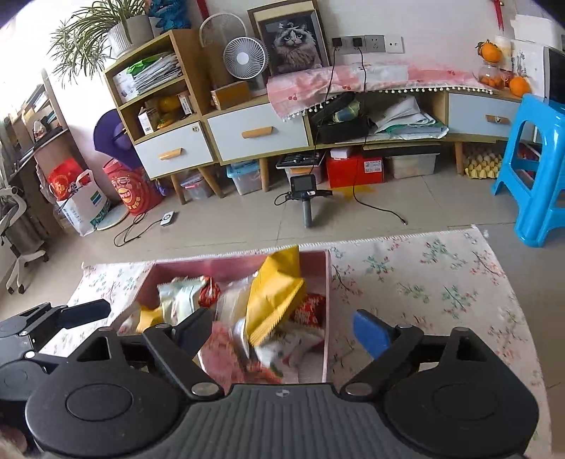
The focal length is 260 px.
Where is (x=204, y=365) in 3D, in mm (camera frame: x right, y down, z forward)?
(-69, 101, 206)

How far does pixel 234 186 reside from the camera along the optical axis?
122.1 cm

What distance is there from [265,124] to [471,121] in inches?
31.76

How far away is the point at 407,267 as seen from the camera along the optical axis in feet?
1.004

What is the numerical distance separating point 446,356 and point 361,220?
2.815 feet

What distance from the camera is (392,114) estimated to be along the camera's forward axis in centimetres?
83.0

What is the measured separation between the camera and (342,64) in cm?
89.4

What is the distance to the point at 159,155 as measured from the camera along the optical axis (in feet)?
3.361

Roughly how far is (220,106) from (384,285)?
2.892 feet

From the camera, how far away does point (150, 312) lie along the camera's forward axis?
29.5 centimetres

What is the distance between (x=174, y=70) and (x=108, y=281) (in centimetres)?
80.9

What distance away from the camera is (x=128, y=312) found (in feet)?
0.783

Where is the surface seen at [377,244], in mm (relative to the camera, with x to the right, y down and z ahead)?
(129, -7, 345)

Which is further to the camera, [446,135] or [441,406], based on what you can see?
[446,135]

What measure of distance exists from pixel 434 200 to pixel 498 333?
31.37 inches

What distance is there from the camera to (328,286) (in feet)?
0.843

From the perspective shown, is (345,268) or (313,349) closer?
(313,349)

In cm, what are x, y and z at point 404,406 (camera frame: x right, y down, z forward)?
(2.7, 3.5, 4.6)

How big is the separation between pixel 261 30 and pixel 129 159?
871 millimetres

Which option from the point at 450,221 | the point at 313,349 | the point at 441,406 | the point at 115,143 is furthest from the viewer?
the point at 115,143

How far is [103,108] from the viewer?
1.090 m

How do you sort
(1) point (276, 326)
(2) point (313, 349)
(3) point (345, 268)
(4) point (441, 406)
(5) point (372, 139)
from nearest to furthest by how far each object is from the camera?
(4) point (441, 406), (1) point (276, 326), (2) point (313, 349), (3) point (345, 268), (5) point (372, 139)

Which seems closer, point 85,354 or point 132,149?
point 85,354
